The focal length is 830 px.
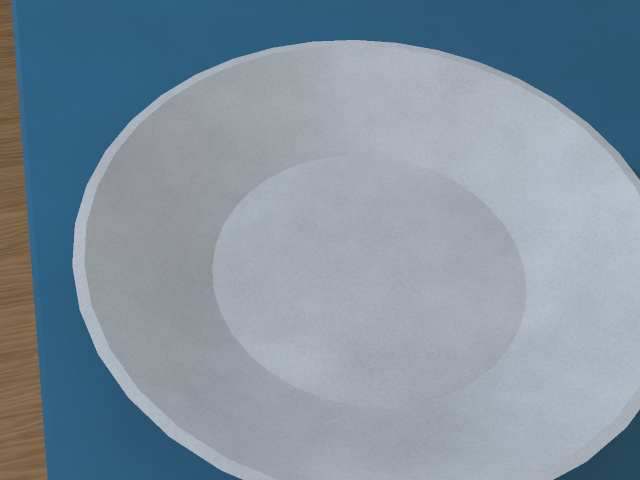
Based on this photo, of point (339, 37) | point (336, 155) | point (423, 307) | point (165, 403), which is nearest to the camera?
point (165, 403)

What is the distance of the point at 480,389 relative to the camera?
0.707ft

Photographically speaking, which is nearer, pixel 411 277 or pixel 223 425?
pixel 223 425

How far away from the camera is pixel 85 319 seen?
20.2 centimetres

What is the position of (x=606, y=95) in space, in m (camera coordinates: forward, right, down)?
(0.303, 0.105, -0.053)

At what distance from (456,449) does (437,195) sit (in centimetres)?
9.2

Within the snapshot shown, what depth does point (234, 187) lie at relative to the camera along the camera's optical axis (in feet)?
0.840

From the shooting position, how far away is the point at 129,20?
12.45 inches

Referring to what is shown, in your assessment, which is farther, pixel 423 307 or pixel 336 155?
pixel 336 155

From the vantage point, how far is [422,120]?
273 millimetres

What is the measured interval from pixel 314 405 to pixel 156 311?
4.8cm

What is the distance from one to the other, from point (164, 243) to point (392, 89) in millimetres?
95

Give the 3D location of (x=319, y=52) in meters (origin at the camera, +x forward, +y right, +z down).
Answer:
(0.275, 0.000, -0.062)

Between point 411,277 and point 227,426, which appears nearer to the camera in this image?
point 227,426

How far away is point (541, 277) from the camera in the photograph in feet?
0.787

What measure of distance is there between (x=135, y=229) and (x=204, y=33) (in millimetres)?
113

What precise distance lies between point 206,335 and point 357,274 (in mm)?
48

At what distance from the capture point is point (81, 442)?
0.206 metres

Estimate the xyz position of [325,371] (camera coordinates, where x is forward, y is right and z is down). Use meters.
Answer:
(0.218, 0.001, 0.035)

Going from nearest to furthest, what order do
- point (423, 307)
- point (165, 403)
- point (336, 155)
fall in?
point (165, 403) → point (423, 307) → point (336, 155)

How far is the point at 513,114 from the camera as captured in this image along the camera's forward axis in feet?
0.873

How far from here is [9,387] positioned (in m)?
1.127

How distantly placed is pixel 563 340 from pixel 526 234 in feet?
0.133
